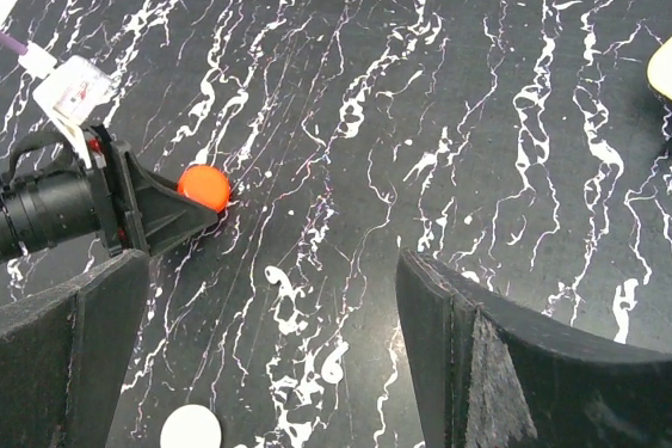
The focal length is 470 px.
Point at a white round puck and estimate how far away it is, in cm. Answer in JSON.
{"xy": [191, 434], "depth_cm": 37.4}
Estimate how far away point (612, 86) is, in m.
0.398
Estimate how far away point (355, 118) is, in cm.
45.7
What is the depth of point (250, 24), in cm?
54.4
